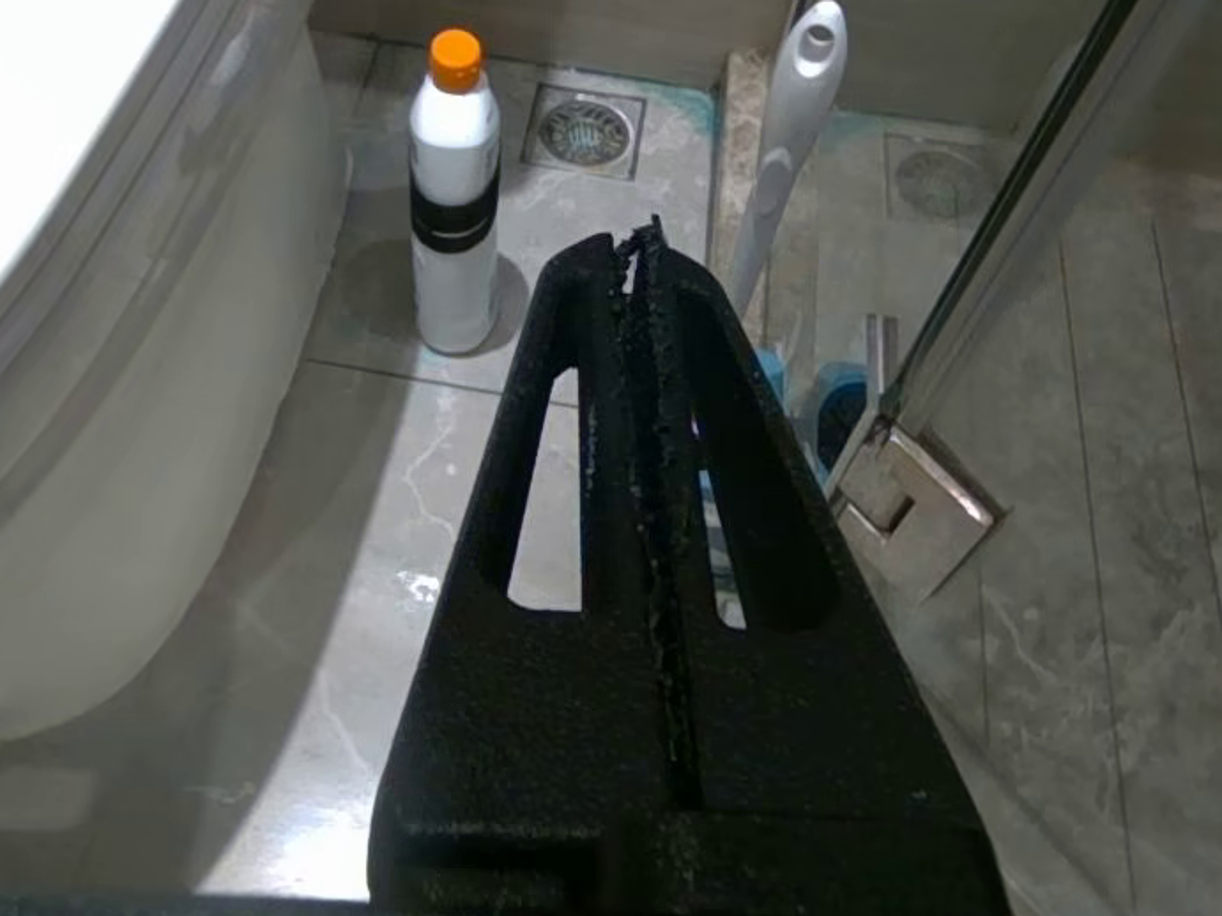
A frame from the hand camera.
quick check: the cleaner at pixel (457, 110) or the round floor drain at pixel (582, 128) closer to cam? the cleaner
Teleop here, how wide is the cleaner at pixel (457, 110) so I can set the jaws? (in inches) around 2.2 inches
